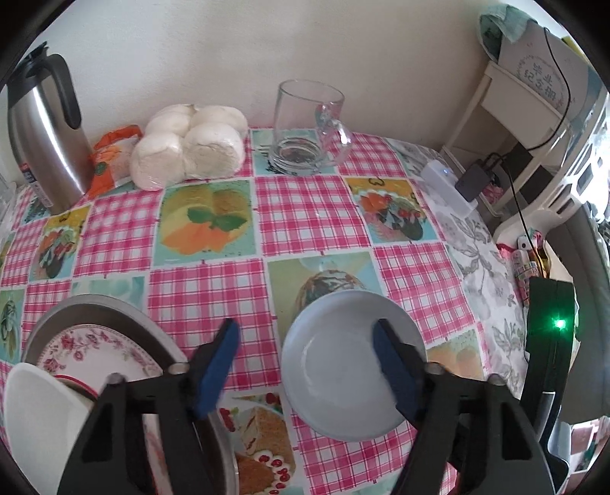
What distance separates the spot at pixel (327, 453) from the camera?
A: 155 mm
B: 19 mm
C: 38 mm
D: 77 mm
-> A
How far is the spot at pixel (442, 225) from where the picture was taken?
A: 176 mm
B: 313 mm
-> B
Please tell me the depth of the spot at pixel (389, 221) as seen from the camera.
A: 288 mm
B: 27 mm
C: 132 mm
D: 60 mm
-> A
I'm wondering how far the spot at pixel (327, 453) is from the spot at pixel (262, 293).
A: 165 mm
B: 26 mm
C: 49 mm
D: 89 mm
-> A
